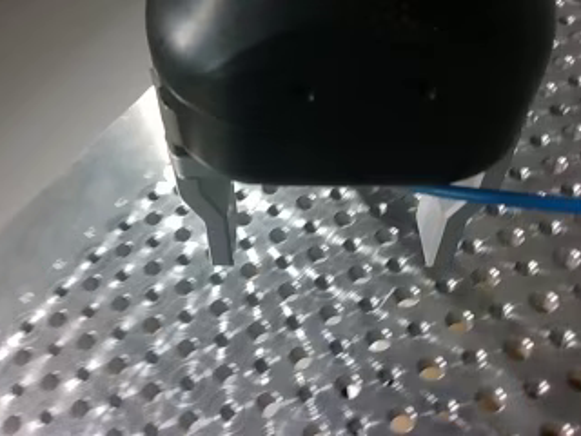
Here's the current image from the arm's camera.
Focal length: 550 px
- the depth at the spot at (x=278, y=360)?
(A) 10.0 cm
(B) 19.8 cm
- B
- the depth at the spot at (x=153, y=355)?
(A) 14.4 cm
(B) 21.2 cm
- B
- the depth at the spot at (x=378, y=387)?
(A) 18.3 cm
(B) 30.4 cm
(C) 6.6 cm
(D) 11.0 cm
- A
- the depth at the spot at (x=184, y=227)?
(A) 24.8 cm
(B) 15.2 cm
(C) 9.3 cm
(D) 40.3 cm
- A
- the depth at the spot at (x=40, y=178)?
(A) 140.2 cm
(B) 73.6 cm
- A
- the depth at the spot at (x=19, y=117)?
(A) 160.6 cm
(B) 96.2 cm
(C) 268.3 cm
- A
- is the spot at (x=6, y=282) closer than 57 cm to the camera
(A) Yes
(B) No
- A
